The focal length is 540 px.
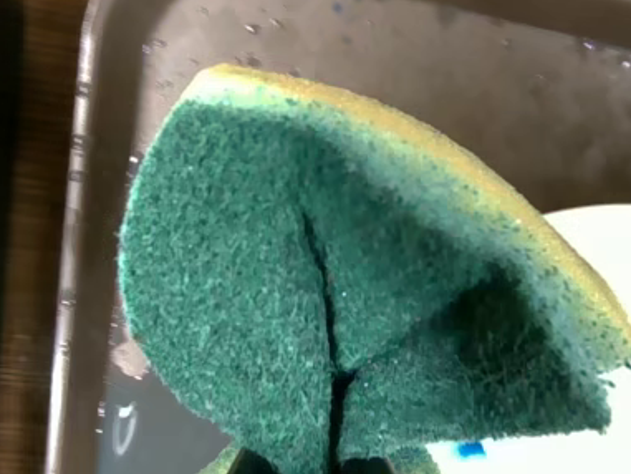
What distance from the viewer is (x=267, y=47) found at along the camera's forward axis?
0.528 ft

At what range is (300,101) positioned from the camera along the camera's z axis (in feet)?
0.226

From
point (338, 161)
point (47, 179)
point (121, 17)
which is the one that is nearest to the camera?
point (338, 161)

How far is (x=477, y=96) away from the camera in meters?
0.168

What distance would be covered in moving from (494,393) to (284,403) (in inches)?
1.08

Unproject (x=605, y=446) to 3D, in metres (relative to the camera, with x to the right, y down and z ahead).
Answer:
(0.107, 0.077, 0.195)

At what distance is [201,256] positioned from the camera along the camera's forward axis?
7.3cm

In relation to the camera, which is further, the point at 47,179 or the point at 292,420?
the point at 47,179

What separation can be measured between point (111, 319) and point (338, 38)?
0.115 m

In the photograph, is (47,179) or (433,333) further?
(47,179)

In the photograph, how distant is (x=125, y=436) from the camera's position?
7.44 inches

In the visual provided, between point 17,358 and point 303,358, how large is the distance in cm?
15.1

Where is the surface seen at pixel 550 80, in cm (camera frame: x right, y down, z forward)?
(7.3, -4.9, 16.8)

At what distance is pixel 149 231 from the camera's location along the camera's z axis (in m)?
0.074

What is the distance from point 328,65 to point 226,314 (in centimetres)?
11.1

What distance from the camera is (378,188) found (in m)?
0.069

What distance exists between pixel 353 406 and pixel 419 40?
0.125 m

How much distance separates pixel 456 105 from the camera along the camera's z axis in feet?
0.552

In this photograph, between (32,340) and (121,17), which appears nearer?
(121,17)

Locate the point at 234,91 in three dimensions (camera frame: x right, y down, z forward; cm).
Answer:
(-1.1, -1.9, 7.0)

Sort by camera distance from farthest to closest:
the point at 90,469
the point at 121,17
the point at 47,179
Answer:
the point at 90,469 > the point at 47,179 > the point at 121,17

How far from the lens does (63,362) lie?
167mm
